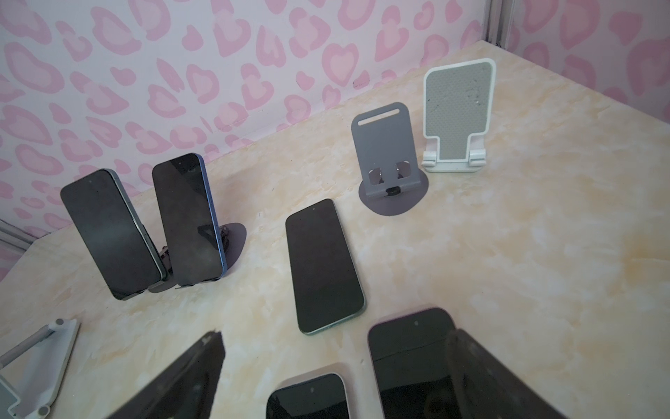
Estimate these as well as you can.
Operator: From the camera's view, is it untrue that the blue-edged phone at (x=180, y=175) is not to the right of the black phone at (x=326, y=285)?
[A] yes [B] no
Robot: [B]
Operator: Trimming a strip off just one side edge, which side, right or left, would you crop to cut out the black phone at (x=326, y=285) but keep the blue-edged phone at (x=180, y=175)?
[A] left [B] right
Robot: [B]
